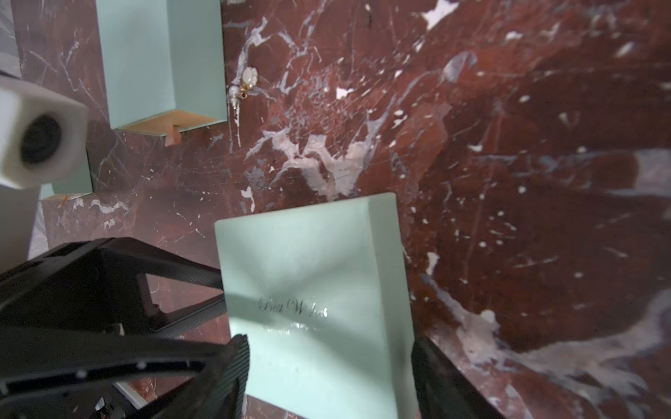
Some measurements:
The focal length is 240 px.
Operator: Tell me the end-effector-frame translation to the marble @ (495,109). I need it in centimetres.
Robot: 6.4 centimetres right, then 8.0 centimetres up, then 3.6 centimetres forward
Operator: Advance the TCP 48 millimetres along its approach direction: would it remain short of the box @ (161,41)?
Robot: yes
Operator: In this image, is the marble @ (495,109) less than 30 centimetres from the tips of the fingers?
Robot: yes
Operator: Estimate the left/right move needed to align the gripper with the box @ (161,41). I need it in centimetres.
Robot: 9.7 centimetres left
